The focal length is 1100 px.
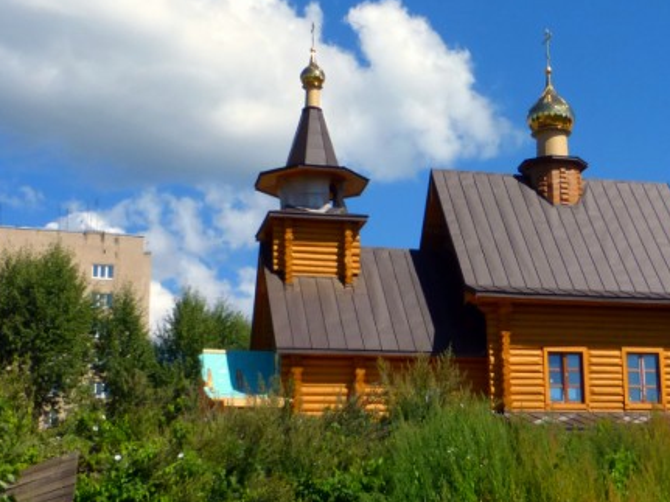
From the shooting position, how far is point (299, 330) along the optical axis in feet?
75.9

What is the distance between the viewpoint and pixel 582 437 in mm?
10818

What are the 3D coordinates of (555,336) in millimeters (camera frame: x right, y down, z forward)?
(4835, 1880, 23552)

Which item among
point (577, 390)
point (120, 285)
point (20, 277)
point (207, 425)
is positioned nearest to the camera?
point (207, 425)

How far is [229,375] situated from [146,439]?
14594 millimetres

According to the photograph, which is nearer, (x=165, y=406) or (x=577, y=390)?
(x=165, y=406)

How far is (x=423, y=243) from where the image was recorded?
28.0m

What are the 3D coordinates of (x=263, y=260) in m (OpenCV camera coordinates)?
(-1.64, 0.24, 26.25)

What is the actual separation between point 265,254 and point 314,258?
1663 mm

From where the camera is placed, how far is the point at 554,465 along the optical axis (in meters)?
9.02

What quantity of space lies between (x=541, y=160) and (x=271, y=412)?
16.9 m

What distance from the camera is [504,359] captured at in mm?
23005

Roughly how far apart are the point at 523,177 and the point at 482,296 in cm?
519

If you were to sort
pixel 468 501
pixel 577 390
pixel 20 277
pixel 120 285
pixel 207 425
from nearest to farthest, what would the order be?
pixel 468 501
pixel 207 425
pixel 577 390
pixel 20 277
pixel 120 285

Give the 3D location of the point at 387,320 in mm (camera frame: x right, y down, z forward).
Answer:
(1180, 1542, 23943)

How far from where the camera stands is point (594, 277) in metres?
24.0

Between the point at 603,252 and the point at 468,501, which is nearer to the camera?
the point at 468,501

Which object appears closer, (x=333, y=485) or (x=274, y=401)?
(x=333, y=485)

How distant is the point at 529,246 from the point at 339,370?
522 cm

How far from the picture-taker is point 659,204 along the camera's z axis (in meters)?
26.7

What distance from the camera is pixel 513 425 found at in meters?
10.3

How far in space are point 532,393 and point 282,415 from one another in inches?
506

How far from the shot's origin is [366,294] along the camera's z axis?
2458cm
